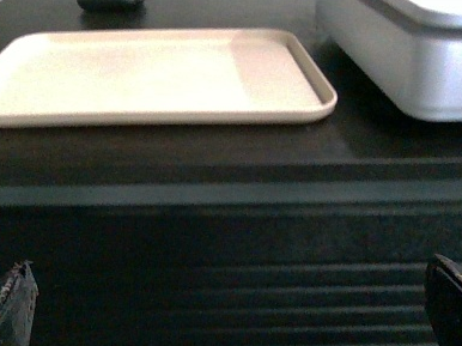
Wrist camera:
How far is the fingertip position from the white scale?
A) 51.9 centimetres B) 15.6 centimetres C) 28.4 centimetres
C)

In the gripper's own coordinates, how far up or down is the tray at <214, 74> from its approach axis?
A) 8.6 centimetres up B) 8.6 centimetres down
B)

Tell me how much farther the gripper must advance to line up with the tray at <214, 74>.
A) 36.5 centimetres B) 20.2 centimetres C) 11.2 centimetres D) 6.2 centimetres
A)

